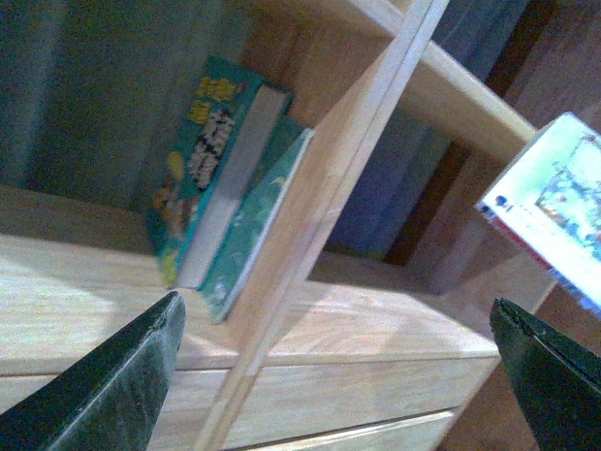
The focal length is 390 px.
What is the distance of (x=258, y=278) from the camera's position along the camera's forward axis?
38.9cm

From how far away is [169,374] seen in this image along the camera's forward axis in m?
0.092

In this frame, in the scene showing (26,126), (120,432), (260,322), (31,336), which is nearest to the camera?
(120,432)

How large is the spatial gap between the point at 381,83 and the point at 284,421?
417mm

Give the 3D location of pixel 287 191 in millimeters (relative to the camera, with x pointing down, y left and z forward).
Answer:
(-32, 12, 371)

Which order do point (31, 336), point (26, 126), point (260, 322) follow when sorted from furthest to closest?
point (26, 126), point (260, 322), point (31, 336)

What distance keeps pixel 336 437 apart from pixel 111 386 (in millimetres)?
606

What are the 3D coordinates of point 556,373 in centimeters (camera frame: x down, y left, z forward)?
(3.0, -5.2, 7.7)

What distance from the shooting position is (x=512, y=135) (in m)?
0.470

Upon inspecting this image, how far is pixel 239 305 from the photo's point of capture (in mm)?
407

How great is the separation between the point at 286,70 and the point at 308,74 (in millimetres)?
47

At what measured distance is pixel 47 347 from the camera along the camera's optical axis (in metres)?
0.298

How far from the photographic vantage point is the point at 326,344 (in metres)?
0.483

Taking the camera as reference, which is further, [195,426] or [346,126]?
[195,426]

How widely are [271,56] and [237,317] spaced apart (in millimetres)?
299

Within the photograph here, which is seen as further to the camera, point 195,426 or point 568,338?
point 195,426

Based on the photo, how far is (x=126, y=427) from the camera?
7.5 cm

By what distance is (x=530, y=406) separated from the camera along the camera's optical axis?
8.5 centimetres

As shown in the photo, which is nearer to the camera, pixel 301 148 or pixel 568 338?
pixel 568 338

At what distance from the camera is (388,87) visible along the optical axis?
0.317 metres

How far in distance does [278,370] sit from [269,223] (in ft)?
0.572

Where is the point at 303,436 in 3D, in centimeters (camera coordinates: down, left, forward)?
(30.1, -0.5, 54.5)

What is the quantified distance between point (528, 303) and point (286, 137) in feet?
2.030
